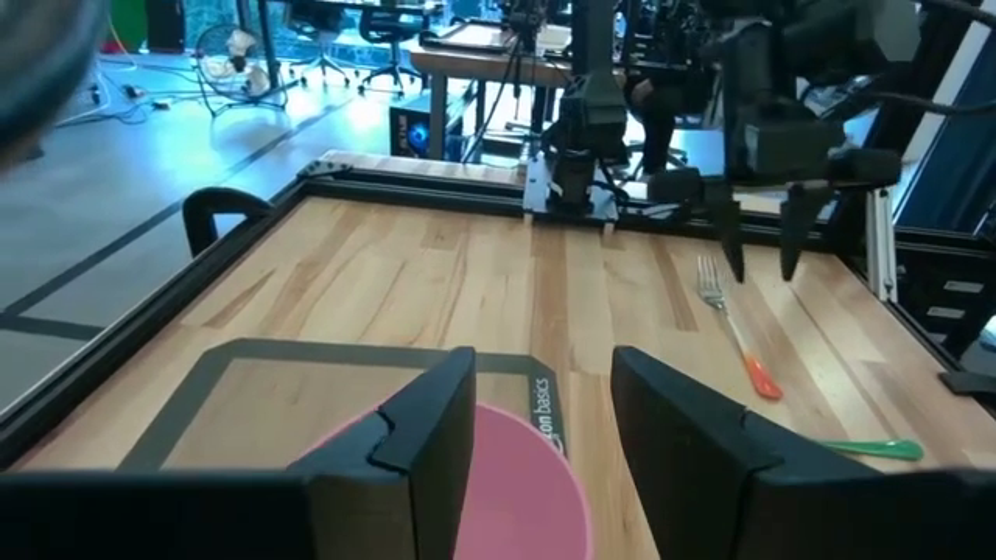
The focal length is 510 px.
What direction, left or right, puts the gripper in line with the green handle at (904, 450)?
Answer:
Right
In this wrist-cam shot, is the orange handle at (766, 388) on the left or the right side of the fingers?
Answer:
Right
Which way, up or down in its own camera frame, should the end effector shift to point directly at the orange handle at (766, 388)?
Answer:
Down
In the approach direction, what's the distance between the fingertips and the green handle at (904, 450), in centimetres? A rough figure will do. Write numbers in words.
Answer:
Twenty-three centimetres
